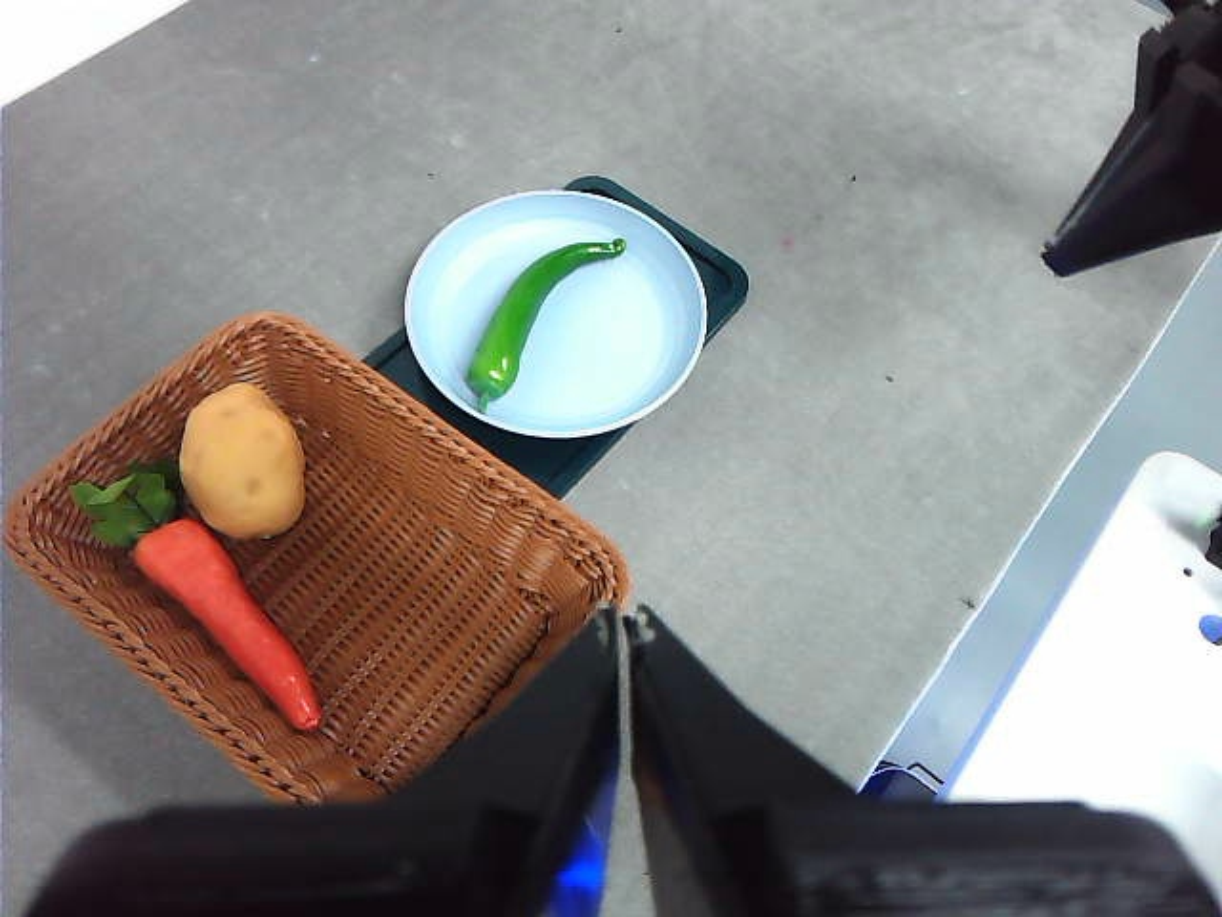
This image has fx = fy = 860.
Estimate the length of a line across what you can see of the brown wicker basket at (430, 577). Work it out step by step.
Real size ≈ 19.1 cm
Edges: (174, 705), (438, 421)
Size in the image = √((438 − 174)² + (705 − 421)²) = 388 px
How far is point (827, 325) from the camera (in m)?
0.613
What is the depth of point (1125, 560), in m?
0.539
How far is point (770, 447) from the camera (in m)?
0.564
